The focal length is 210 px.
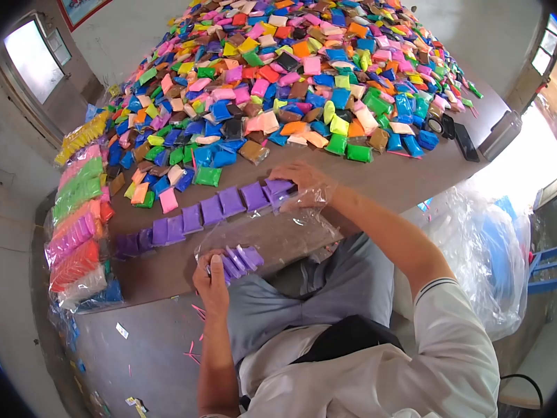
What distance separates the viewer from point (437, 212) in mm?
1086

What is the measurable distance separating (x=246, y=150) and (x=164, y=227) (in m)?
0.278

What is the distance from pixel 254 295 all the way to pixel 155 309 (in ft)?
2.851

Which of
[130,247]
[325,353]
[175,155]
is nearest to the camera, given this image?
[325,353]

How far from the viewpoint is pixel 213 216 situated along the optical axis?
45.6 cm

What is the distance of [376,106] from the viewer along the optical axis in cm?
50.1

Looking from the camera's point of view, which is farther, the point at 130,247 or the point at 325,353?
the point at 130,247

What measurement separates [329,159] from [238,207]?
0.816 ft

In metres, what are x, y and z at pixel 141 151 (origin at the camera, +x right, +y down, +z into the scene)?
(-0.432, -0.176, 0.550)

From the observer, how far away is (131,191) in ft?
1.673

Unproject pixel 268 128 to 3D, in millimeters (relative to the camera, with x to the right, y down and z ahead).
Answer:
(-28, -207, 521)

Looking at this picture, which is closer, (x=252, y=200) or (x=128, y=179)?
(x=252, y=200)

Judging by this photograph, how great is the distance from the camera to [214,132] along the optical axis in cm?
51.4

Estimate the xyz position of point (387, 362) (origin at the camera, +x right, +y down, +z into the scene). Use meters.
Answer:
(0.155, 0.224, 0.219)

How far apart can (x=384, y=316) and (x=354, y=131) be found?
479 mm

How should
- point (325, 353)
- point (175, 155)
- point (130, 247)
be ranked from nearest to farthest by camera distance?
1. point (325, 353)
2. point (130, 247)
3. point (175, 155)

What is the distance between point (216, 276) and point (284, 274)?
2.282 feet

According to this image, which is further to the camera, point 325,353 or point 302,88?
point 302,88

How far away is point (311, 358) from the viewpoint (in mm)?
320

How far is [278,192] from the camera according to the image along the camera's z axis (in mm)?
442

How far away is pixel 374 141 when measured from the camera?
0.494 metres

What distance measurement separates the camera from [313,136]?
503 millimetres

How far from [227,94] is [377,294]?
2.143ft
